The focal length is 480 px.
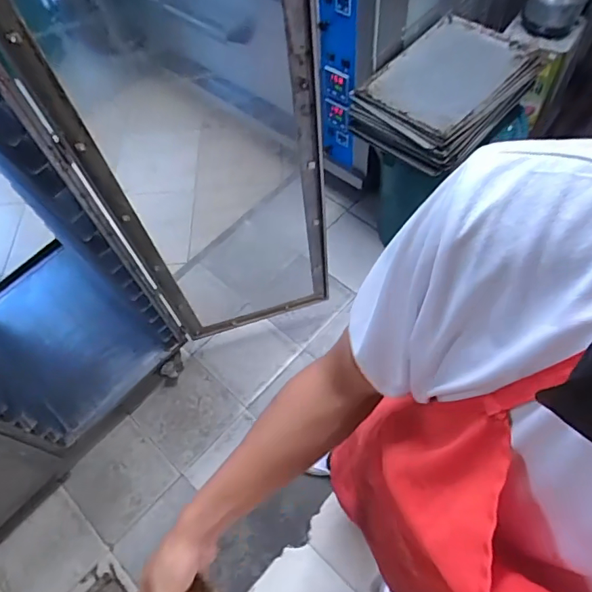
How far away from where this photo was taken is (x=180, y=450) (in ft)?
5.129

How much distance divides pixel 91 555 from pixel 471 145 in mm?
1632

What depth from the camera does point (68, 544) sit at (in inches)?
57.13

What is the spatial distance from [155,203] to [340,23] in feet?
2.490

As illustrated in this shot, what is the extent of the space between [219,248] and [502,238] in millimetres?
1665

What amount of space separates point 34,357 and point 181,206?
35.35 inches

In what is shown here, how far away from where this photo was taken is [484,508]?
258 mm

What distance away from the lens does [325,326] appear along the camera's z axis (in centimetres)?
172.4

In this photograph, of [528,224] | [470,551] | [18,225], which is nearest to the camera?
[528,224]

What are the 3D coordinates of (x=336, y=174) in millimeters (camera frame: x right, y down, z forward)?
(155, -462, 1817)

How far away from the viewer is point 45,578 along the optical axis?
4.627ft

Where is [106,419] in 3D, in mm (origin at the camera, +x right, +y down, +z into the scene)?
(-631, 411, 1578)

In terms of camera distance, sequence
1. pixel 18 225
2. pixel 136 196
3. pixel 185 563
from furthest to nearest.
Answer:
pixel 18 225 → pixel 136 196 → pixel 185 563

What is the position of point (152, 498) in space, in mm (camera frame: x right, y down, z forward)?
(-457, 643, 1509)

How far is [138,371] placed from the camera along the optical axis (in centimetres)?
157.7

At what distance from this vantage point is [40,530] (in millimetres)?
1482

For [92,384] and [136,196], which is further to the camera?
[92,384]

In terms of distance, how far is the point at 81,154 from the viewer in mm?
922

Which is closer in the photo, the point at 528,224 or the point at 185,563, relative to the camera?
the point at 528,224

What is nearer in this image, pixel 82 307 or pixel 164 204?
pixel 164 204

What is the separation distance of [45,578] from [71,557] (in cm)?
8.6

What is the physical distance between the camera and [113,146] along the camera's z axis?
950 millimetres

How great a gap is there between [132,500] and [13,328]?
2.470 feet
